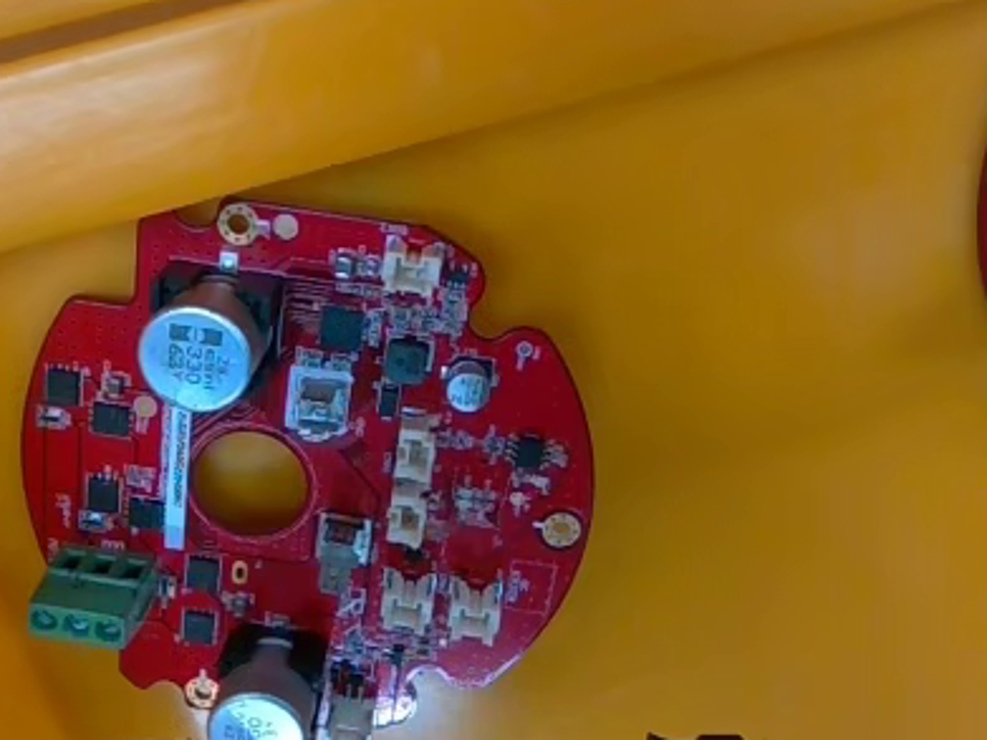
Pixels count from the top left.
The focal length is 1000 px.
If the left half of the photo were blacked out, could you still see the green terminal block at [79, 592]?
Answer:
no
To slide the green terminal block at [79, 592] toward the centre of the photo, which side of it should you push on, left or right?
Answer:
left
